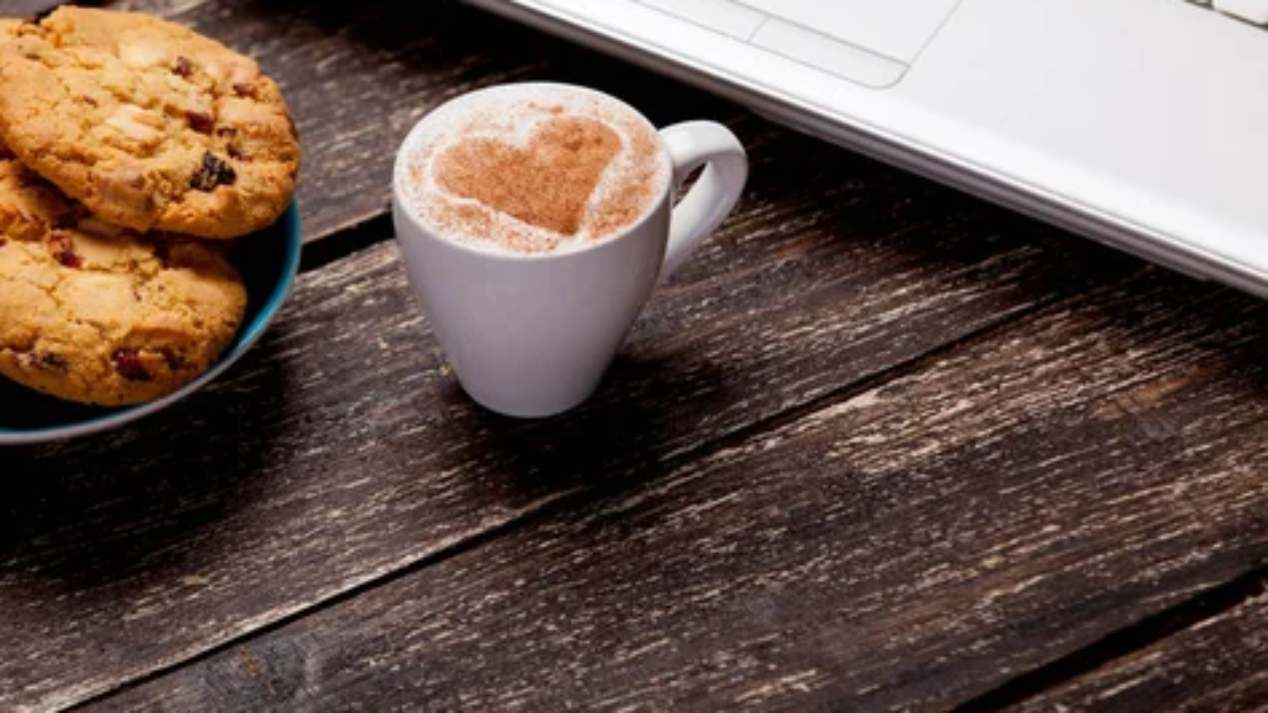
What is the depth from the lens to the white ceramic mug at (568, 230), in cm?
92.3
